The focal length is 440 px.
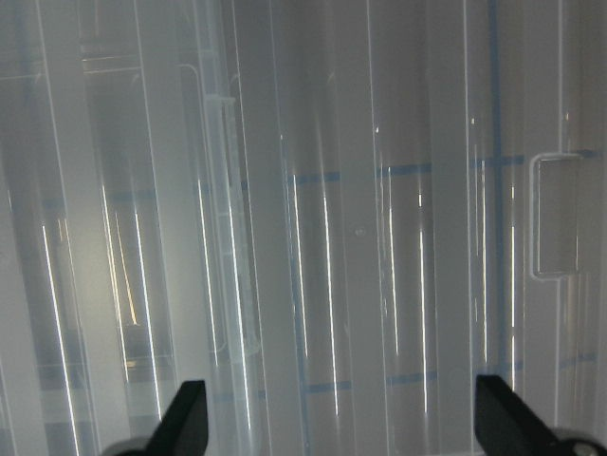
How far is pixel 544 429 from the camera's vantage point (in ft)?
0.36

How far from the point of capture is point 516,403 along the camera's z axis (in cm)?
12.2

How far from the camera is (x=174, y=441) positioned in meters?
0.11

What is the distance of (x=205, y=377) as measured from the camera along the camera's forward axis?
1.323 ft

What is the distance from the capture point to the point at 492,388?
140mm

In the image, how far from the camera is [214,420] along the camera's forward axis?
0.41 metres

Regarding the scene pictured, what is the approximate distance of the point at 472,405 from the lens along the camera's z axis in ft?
1.57
